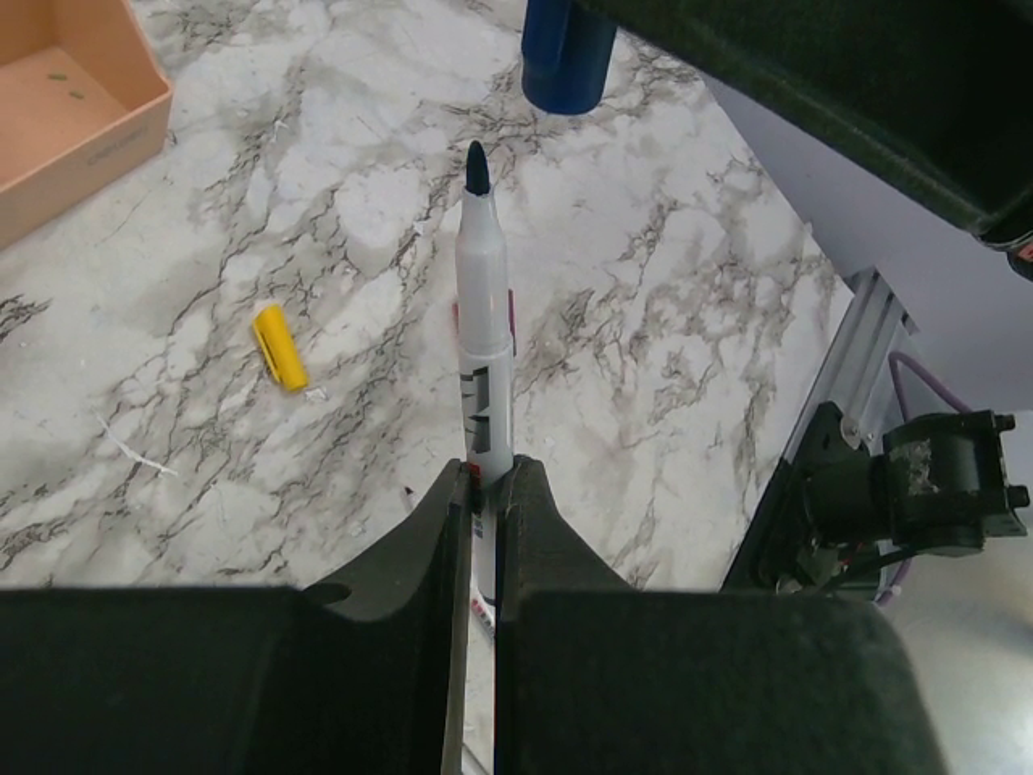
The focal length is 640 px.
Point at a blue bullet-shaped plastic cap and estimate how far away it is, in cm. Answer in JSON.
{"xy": [568, 41], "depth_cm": 7.4}
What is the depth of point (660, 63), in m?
0.562
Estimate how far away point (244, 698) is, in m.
0.030
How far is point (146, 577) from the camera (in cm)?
25.5
